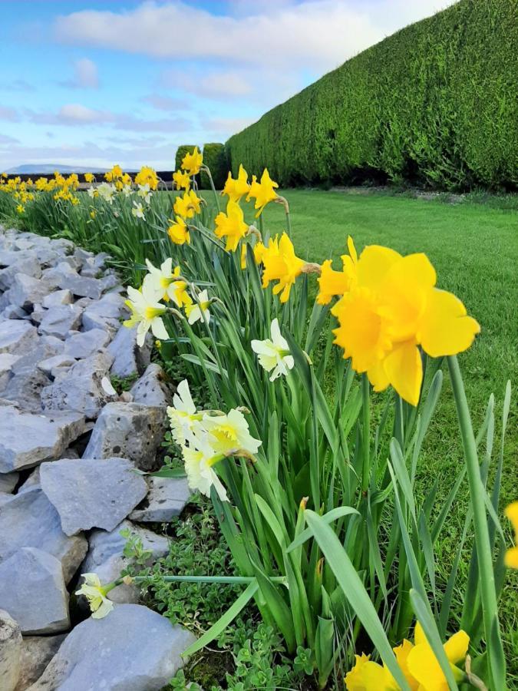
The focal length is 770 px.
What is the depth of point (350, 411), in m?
0.995
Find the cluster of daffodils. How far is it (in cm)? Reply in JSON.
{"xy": [207, 439], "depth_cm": 74.9}
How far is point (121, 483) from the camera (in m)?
1.150
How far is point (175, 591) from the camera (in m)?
0.952
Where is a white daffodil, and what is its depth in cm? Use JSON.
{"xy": [146, 312], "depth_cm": 96.6}
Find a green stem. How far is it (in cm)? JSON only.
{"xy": [366, 432], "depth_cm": 79.9}
